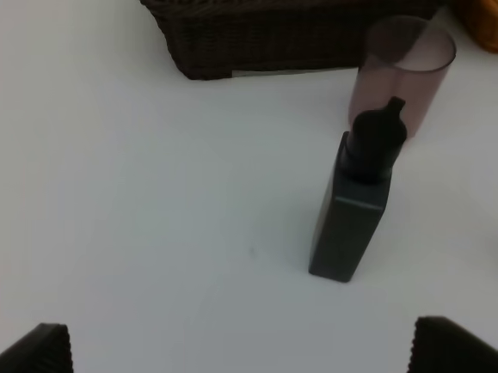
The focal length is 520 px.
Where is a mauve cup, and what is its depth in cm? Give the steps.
Position in the image: (408, 51)
Opposite edges: (361, 65), (439, 84)
Span in pixels = sqrt((439 - 361)**2 + (84 - 65)**2) = 80 px
True span ~ 6.3 cm
Distance from the camera = focal length * true span / span in pixels = 520 * 6.3 / 80 = 41.0 cm
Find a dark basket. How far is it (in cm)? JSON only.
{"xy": [218, 38], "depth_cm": 46.9}
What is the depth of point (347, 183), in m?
0.323
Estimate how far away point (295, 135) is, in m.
0.486
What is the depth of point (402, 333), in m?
0.381
